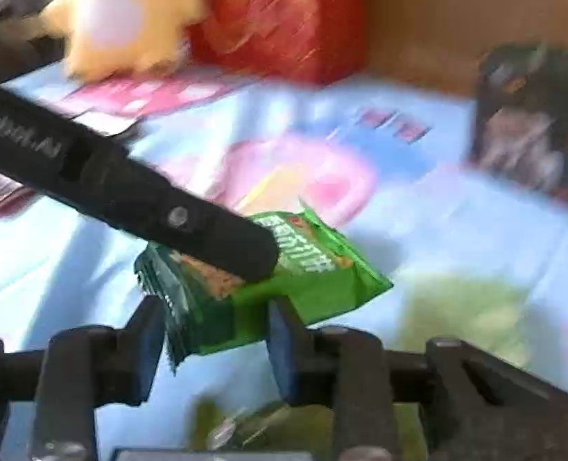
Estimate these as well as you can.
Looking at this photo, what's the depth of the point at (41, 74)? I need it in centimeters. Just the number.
64.7
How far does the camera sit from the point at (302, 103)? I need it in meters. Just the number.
0.482
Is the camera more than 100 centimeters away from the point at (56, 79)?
No
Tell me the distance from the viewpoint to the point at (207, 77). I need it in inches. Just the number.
22.5
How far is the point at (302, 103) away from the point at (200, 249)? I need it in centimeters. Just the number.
39.9
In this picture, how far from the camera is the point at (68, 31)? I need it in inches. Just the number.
21.9
